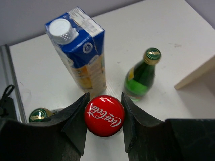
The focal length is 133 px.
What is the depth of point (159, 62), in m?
0.43
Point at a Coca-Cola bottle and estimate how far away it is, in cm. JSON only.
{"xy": [104, 116], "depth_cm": 8.8}
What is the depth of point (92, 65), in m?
0.23
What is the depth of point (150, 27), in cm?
48.9
